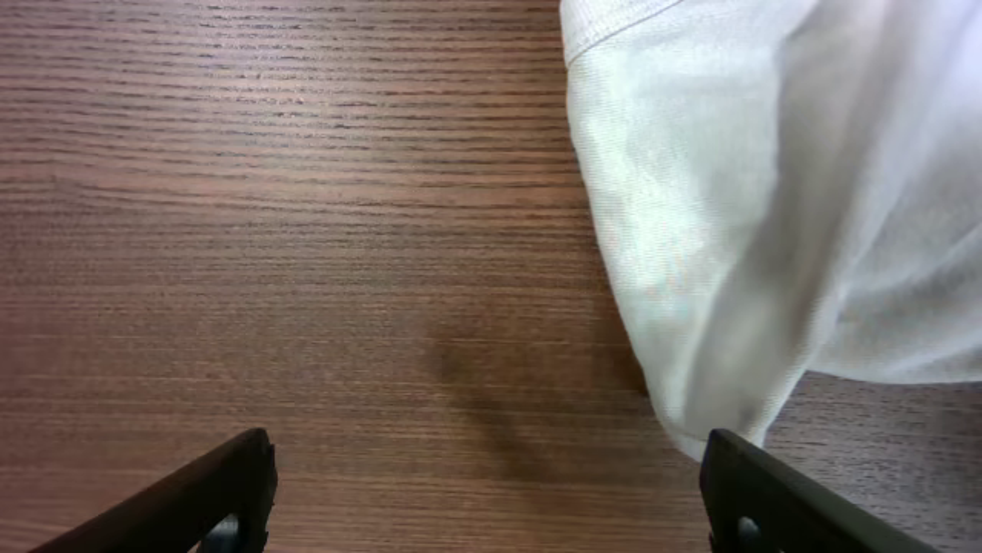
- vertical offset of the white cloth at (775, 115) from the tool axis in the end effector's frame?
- up by 5.4 centimetres
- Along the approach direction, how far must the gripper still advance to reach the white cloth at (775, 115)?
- 6.2 centimetres
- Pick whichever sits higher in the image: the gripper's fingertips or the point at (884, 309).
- the point at (884, 309)
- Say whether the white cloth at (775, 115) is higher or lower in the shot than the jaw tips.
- higher
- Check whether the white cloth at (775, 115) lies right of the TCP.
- yes
